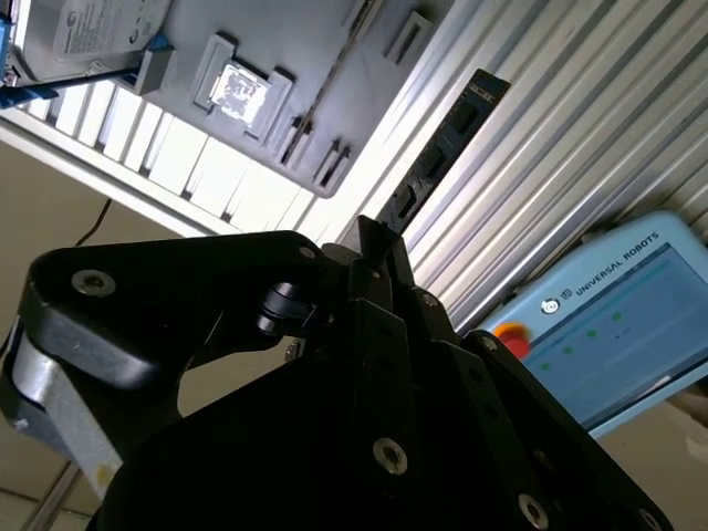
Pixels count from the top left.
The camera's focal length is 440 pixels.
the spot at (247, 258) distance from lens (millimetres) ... 97
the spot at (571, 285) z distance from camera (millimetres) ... 385
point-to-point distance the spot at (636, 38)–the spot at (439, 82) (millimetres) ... 146
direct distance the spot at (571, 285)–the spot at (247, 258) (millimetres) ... 360
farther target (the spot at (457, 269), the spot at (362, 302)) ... spot at (457, 269)
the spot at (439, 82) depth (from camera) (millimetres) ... 337
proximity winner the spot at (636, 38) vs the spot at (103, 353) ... spot at (103, 353)
